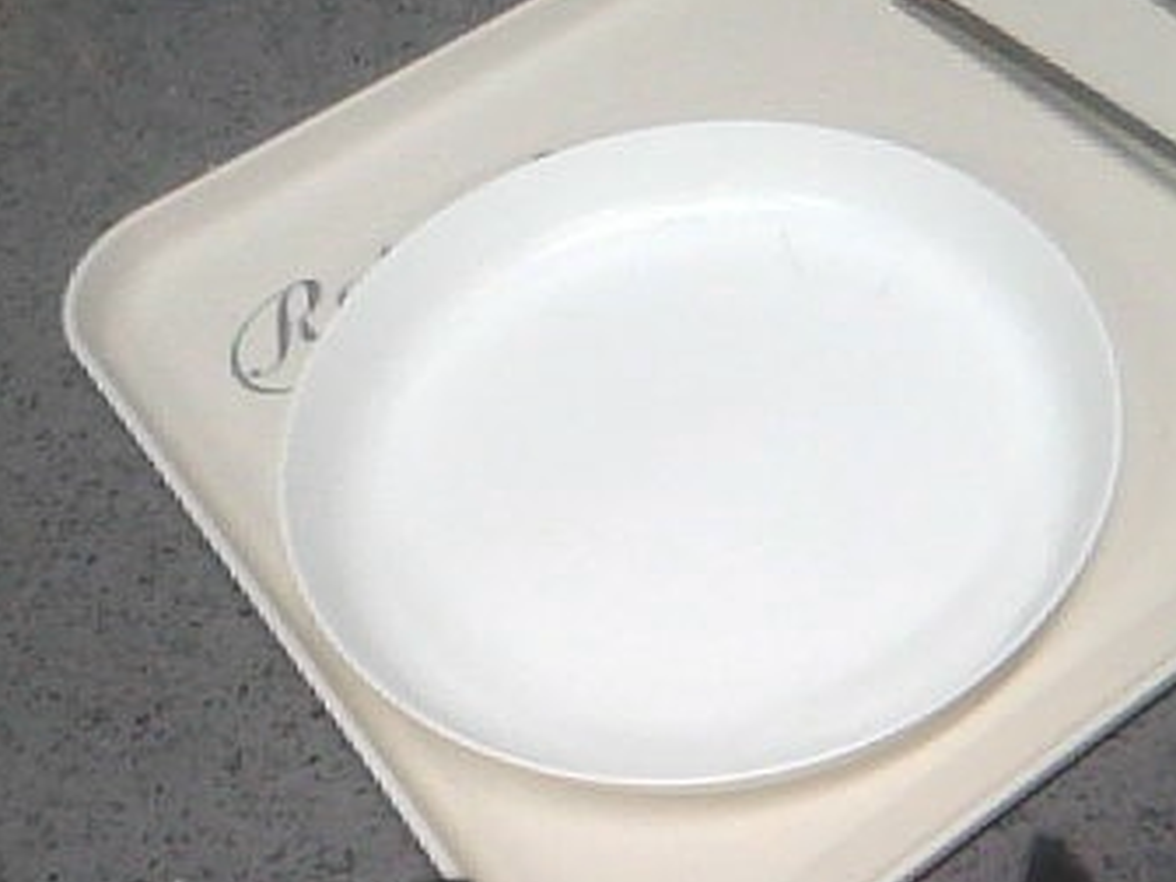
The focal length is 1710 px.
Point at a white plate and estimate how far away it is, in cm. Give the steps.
Location: (705, 449)
Opposite edges: (288, 455), (1118, 455)
Apparent size = 1118 - 288 = 830 px
Physical size ~ 18.2 cm
Distance from the camera = focal length * physical size / apparent size = 1710 * 18.2 / 830 = 37.5 cm
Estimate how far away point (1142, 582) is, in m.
0.36
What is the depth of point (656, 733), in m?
0.35
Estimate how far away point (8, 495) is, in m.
0.41
